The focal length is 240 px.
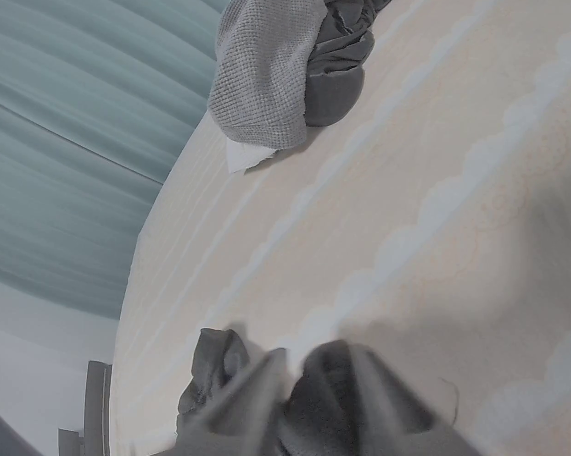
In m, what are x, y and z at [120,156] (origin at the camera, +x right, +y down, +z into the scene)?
(-1.003, -0.423, 1.261)

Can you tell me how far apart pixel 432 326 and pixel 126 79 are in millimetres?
1551

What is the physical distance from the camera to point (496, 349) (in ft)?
0.184

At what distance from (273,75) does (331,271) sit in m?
0.146

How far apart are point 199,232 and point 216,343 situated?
0.211 metres

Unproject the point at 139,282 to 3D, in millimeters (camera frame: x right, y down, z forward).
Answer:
(-481, 175, 713)

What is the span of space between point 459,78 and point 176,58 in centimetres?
141.4

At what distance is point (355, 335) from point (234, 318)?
11.5cm

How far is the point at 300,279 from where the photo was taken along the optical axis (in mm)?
143

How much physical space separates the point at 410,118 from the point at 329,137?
0.220ft

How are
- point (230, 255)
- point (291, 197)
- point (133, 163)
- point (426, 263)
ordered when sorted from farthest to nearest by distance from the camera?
point (133, 163) > point (230, 255) > point (291, 197) > point (426, 263)

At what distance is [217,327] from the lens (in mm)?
203

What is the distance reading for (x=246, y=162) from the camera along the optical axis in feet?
0.746

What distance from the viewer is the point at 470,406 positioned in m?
0.055

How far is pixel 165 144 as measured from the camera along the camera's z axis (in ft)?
4.282

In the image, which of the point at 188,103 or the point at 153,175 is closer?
the point at 188,103

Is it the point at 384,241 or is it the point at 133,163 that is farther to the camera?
the point at 133,163

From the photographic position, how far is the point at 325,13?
0.172 m

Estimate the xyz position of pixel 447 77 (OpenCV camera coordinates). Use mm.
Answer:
(93, -89, 106)

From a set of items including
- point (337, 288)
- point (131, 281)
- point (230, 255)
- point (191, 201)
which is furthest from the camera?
point (131, 281)

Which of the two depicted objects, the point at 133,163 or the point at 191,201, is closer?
the point at 191,201

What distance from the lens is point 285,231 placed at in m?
0.172

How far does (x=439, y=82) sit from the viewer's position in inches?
4.31
